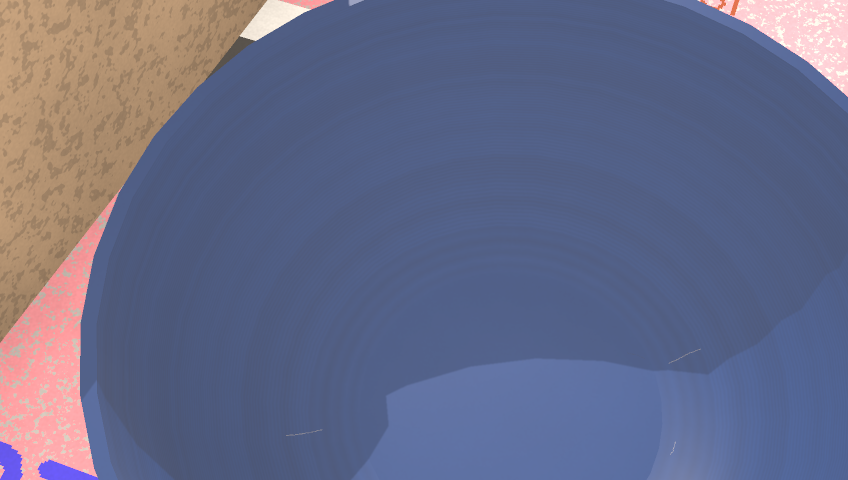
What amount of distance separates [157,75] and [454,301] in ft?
0.29

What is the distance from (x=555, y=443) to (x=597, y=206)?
2.24 inches

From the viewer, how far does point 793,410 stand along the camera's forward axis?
261mm

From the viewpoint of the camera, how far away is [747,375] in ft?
0.89

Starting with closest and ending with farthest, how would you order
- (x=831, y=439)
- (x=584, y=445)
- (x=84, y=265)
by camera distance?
(x=831, y=439) < (x=584, y=445) < (x=84, y=265)

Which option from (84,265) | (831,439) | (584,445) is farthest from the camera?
(84,265)

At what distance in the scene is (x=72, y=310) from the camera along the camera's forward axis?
294 millimetres

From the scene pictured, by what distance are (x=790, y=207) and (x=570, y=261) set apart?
0.05 metres

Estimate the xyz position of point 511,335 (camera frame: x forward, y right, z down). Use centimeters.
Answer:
(28.5, 2.0, 2.2)

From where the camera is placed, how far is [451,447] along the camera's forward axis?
272mm

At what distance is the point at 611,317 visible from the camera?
287mm

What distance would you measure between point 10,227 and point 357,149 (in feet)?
0.26

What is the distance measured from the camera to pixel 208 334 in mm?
264

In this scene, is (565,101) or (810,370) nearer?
(810,370)

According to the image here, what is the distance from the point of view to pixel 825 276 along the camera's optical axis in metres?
0.26

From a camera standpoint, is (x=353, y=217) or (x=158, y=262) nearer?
(x=158, y=262)

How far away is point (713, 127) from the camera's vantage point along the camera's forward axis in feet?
0.91

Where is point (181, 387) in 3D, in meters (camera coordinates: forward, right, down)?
(0.253, -0.049, 0.030)

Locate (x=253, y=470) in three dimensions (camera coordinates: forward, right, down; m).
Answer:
(0.258, -0.035, 0.047)

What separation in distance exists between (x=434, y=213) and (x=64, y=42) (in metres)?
0.09

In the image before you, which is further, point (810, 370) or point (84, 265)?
point (84, 265)

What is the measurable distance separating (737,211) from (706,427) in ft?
0.16

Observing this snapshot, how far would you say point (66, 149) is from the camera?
0.28 meters
